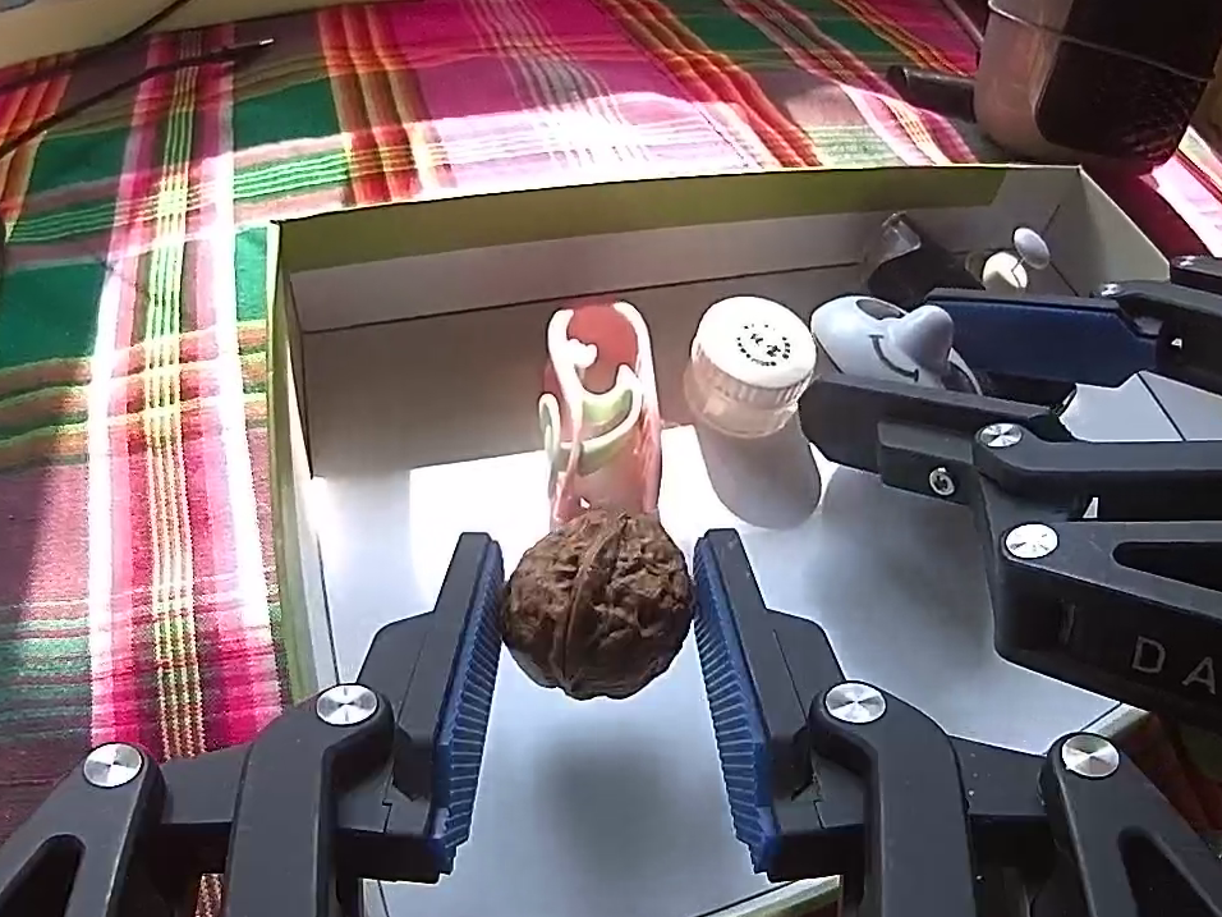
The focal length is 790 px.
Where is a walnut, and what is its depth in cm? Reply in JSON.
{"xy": [600, 600], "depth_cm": 10.9}
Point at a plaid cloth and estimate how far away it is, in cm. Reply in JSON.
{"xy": [96, 588], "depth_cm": 13.1}
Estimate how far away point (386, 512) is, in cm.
15.1
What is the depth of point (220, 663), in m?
0.126
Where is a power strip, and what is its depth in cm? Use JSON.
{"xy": [10, 17], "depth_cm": 25.2}
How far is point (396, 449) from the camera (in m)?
0.161
